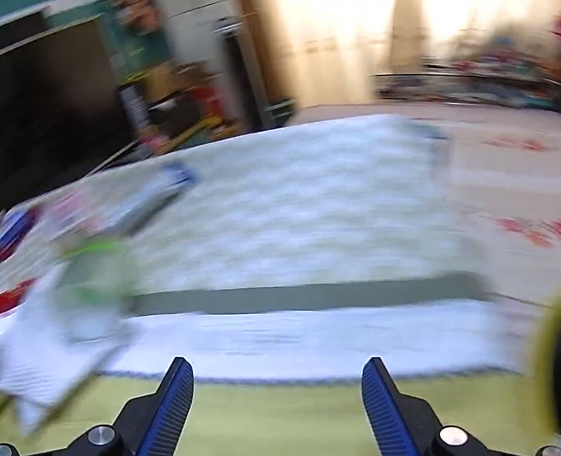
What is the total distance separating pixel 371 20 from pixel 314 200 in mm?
2652

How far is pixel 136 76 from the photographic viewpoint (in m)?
1.975

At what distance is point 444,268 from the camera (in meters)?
0.216

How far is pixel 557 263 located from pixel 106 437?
115.0cm

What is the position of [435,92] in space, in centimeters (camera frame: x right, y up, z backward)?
(105.0, 95.6, -221.0)

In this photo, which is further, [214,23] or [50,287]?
[214,23]

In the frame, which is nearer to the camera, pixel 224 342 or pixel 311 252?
pixel 224 342

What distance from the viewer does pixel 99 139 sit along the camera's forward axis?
6.055 ft

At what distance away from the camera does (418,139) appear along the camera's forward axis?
0.400m

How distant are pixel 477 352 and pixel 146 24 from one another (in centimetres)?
266.8

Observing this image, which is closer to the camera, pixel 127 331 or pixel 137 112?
pixel 127 331

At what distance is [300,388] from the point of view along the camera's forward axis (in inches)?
6.80

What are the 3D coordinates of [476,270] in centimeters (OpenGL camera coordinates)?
(12.8, -2.5, -21.2)

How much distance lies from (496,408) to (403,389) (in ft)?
0.161

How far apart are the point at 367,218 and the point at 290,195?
0.278 ft

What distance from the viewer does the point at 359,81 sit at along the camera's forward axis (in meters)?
2.657

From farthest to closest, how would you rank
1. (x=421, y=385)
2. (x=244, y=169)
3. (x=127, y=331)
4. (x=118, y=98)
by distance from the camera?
(x=118, y=98)
(x=244, y=169)
(x=127, y=331)
(x=421, y=385)

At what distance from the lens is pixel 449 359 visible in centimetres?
16.4

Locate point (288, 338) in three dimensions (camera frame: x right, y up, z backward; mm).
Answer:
(5, -63, -202)

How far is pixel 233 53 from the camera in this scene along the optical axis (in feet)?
7.401

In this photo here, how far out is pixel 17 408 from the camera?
0.176 meters

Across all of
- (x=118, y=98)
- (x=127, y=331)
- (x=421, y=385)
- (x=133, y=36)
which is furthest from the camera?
(x=133, y=36)

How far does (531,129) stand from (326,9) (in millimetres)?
1705
